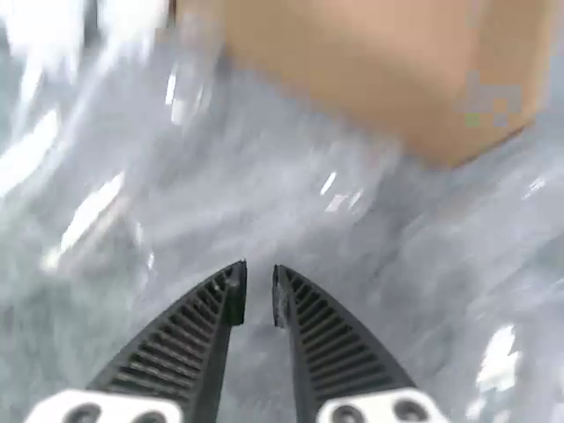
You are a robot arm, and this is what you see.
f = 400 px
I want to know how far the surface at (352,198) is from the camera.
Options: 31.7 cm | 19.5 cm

19.5 cm

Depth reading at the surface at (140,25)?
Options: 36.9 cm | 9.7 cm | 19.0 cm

19.0 cm

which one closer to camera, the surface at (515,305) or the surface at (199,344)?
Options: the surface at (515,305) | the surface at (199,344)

the surface at (199,344)

